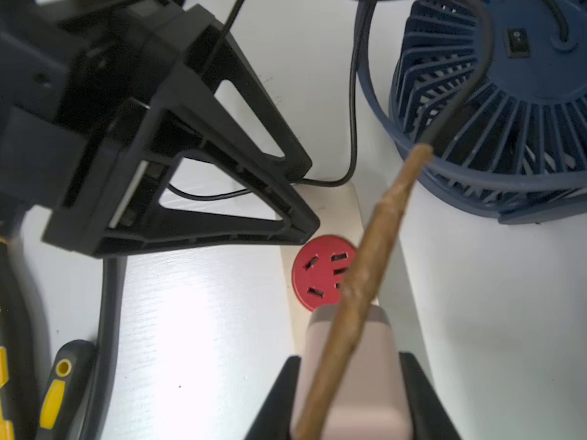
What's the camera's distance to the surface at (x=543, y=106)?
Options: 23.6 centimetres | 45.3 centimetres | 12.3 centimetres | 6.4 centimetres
12.3 centimetres

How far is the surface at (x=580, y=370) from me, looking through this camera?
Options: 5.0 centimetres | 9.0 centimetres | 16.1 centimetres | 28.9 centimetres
16.1 centimetres

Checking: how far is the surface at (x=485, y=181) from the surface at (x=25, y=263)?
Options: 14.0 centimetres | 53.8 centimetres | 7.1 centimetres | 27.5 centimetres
27.5 centimetres

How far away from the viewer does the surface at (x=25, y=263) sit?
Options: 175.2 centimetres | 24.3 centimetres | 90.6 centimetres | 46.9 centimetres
24.3 centimetres

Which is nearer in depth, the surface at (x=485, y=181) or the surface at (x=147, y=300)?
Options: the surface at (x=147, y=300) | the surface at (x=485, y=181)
the surface at (x=485, y=181)

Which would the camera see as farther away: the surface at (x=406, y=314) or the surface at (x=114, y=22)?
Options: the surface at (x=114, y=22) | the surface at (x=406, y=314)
the surface at (x=406, y=314)

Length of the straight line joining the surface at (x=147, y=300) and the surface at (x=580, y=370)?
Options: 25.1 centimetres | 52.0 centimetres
25.1 centimetres

